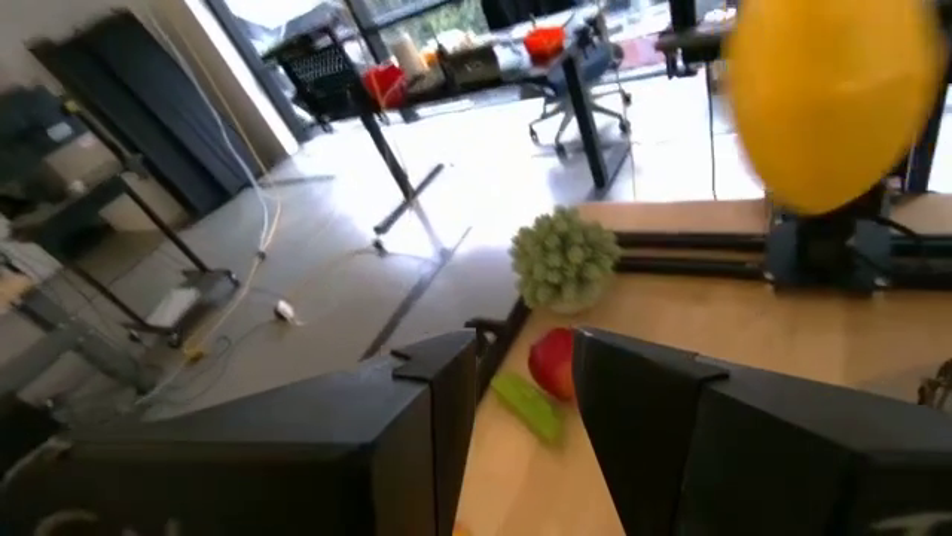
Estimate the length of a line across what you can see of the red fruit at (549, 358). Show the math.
Physical span ≈ 7.6 cm
Endpoints: (549, 331), (551, 393)
Span in pixels = √((551 − 549)² + (393 − 331)²) = 62 px
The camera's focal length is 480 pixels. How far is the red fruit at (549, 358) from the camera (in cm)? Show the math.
Depth = focal length × physical span ÷ span in pixels = 480 × 7.6 ÷ 62 = 58.8 cm
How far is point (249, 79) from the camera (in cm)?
439.1
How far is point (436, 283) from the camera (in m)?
2.398
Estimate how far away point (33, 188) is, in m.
2.727
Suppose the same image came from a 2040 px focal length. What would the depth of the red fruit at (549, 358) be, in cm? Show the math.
Depth = focal length × physical span ÷ span in pixels = 2040 × 7.6 ÷ 62 = 250.1 cm
